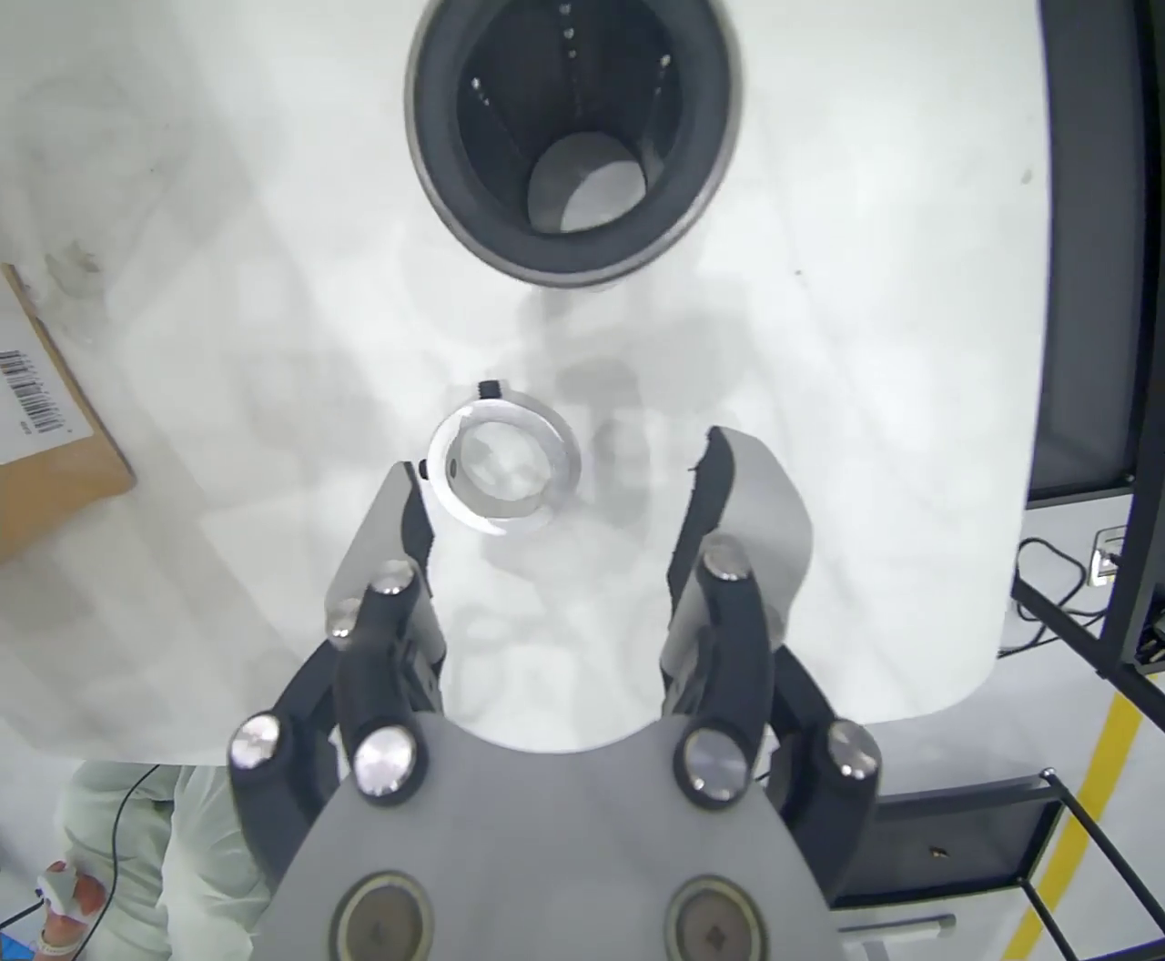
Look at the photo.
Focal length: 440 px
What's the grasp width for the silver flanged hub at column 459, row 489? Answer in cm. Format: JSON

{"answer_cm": 5.0}

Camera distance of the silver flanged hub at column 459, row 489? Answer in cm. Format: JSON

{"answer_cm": 16.1}

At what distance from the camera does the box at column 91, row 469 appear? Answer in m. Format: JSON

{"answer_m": 0.161}

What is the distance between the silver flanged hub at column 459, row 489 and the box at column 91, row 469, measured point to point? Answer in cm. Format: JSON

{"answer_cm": 14.8}

